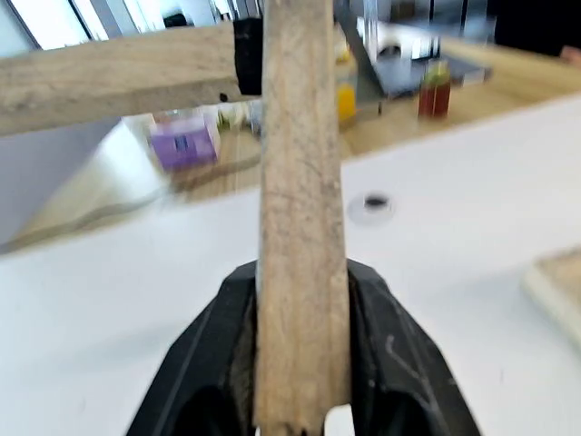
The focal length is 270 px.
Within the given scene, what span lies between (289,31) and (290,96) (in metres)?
0.025

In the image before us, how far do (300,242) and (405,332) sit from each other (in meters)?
0.031

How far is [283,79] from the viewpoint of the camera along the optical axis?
0.273ft

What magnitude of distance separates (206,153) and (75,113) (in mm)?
528

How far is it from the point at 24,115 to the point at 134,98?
4.3 cm

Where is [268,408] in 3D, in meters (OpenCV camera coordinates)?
(-0.007, 0.038, 0.062)

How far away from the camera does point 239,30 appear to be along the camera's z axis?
105mm

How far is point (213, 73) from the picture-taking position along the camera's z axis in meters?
0.105

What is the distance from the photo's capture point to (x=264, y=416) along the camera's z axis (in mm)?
61

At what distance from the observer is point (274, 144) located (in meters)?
0.077

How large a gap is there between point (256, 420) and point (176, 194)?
1.683 feet

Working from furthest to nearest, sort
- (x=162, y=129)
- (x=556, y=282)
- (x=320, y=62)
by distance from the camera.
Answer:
(x=162, y=129), (x=556, y=282), (x=320, y=62)

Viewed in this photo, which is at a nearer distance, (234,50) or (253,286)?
(253,286)

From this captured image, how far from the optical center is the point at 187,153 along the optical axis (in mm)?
607

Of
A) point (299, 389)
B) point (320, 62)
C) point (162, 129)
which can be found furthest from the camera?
point (162, 129)

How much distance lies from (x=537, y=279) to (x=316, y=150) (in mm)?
238

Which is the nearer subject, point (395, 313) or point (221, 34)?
point (395, 313)

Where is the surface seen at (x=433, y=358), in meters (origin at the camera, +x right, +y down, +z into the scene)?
(0.028, 0.024, 0.057)

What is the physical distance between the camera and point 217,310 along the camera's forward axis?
0.064m

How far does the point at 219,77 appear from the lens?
0.105m

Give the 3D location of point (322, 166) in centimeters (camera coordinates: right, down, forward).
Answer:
(0.7, -2.0, 7.6)

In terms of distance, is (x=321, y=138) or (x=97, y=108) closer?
(x=321, y=138)

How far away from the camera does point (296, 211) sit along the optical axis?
0.072 meters
